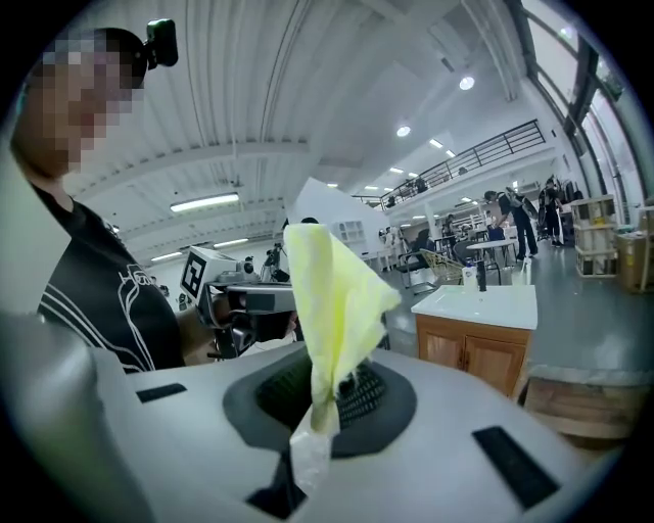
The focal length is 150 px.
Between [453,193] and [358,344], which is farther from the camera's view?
[453,193]

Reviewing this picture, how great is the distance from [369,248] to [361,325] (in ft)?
16.64

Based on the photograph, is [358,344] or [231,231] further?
[231,231]

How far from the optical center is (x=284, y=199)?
3.63 metres

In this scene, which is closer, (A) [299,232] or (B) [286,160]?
(A) [299,232]

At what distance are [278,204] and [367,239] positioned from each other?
2.95 metres

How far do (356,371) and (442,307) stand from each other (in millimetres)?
857

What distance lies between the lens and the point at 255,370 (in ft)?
0.20

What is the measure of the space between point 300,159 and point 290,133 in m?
0.52

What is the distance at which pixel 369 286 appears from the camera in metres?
0.09

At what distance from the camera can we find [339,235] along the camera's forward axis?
4.40m

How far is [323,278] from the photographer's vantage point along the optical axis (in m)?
0.09

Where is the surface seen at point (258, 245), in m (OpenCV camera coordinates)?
(-2.481, -0.673, 5.321)

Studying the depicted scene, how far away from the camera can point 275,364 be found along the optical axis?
0.230ft

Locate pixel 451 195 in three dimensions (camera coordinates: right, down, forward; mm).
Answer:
(4745, -2612, 4646)

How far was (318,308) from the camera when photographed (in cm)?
8.8

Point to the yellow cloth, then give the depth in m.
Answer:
(332, 297), 0.093 m

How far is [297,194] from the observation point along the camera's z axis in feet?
10.68
